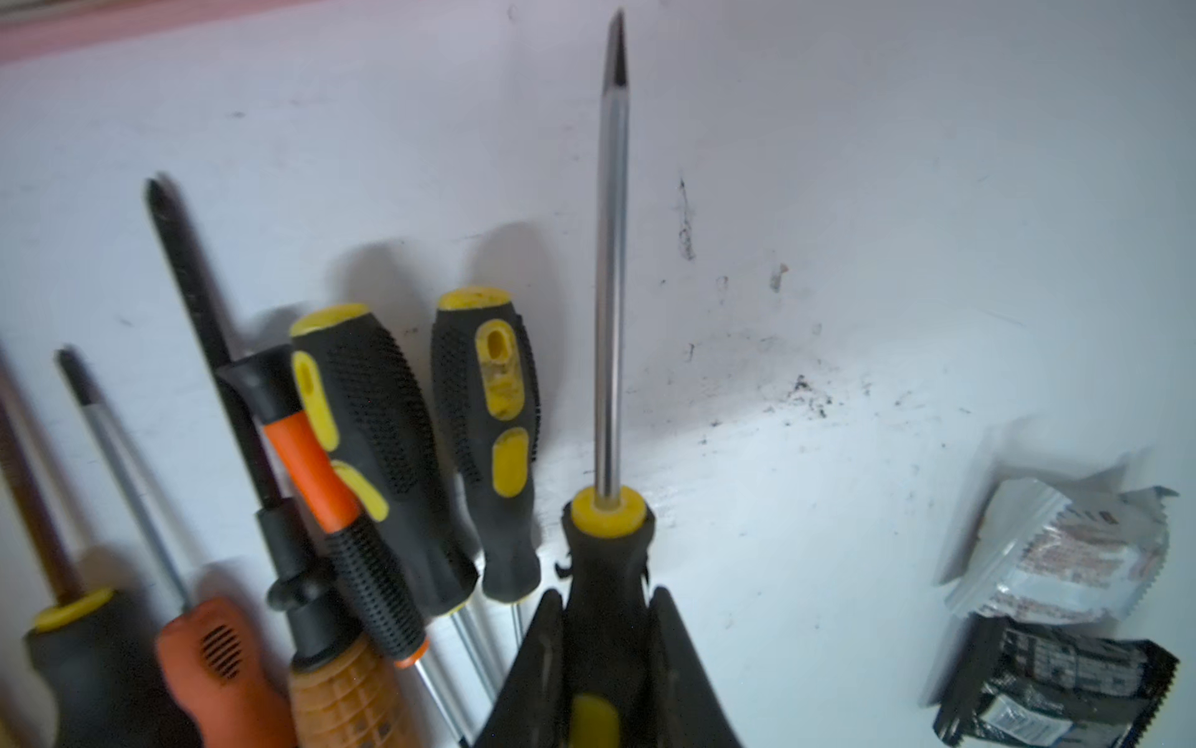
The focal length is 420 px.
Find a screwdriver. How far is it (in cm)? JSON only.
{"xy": [359, 391], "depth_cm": 9.8}
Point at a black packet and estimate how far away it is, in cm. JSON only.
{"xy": [1044, 687], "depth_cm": 15.2}
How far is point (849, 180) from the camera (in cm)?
12.6
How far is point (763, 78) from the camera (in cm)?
11.7
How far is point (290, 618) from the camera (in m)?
0.115
